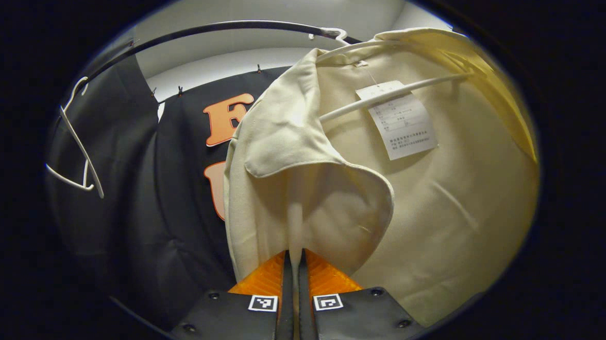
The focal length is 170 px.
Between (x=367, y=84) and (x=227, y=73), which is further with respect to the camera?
(x=227, y=73)

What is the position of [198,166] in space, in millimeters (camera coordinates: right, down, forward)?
(-501, -21, 681)

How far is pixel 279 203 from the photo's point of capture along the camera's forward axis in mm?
143

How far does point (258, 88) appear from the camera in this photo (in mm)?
834

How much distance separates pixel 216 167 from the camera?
67.2 centimetres

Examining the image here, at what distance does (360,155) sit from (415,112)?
9.2 centimetres

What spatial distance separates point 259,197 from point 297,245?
0.06 m

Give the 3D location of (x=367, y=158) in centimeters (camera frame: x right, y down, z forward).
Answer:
(6.9, -1.5, 16.8)

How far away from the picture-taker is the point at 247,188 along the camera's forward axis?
0.437 ft

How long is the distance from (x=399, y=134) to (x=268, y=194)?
15.7cm

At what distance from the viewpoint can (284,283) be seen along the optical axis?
0.08 m

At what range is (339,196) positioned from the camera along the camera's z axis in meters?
0.14

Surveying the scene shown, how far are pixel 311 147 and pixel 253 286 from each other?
0.12 metres

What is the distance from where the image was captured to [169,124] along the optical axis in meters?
0.73

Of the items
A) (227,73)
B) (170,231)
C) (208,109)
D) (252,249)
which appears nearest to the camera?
(252,249)

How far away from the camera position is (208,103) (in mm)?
780

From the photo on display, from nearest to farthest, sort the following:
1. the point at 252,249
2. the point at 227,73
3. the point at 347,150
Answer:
1. the point at 252,249
2. the point at 347,150
3. the point at 227,73

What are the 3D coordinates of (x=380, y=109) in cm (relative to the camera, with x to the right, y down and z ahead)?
(8.9, -7.8, 16.1)

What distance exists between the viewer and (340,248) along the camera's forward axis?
142 mm

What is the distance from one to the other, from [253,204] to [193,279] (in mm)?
740

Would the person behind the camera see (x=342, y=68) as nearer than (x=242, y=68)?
Yes

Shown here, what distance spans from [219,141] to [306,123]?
2.364ft

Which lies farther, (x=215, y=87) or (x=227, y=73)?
(x=227, y=73)
